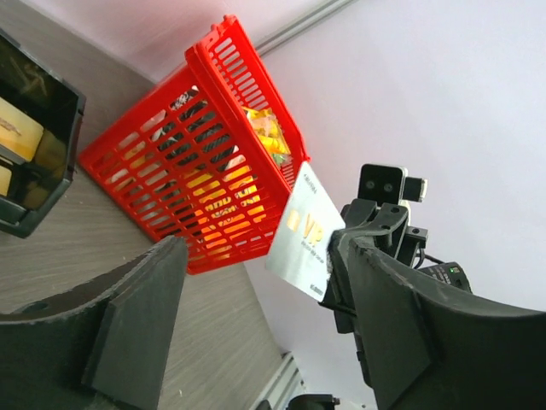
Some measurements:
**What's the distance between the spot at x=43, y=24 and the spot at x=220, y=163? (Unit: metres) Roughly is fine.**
about 0.38 metres

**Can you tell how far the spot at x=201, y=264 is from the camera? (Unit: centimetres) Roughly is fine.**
about 54 centimetres

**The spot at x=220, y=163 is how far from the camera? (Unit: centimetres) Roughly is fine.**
about 42 centimetres

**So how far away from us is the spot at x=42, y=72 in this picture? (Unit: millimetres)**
about 361 millimetres

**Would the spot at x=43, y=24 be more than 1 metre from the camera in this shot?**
no

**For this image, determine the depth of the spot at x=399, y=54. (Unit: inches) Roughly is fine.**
about 30 inches

